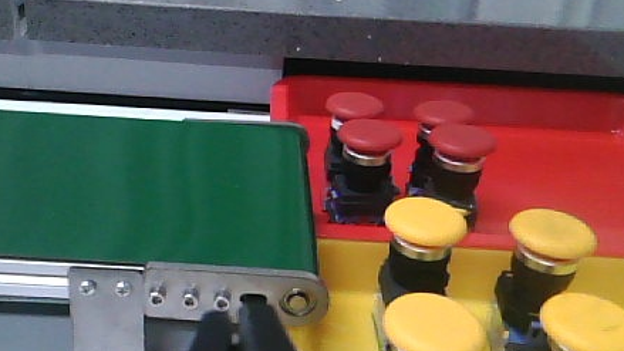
Operator: Is the breadth of the red button near [367, 137] smaller than 6 cm?
1) Yes
2) No
Robot: 1
Operator: I need the actual distance from the red tray near [603, 158] to the red button near [367, 137], not the on-screen one.
1) 26.7 cm
2) 48.4 cm
3) 14.7 cm
4) 8.1 cm
Robot: 1
Operator: Do you think the red tray or the red button near [367, 137] is closer to the camera?
1) the red button
2) the red tray
Robot: 1
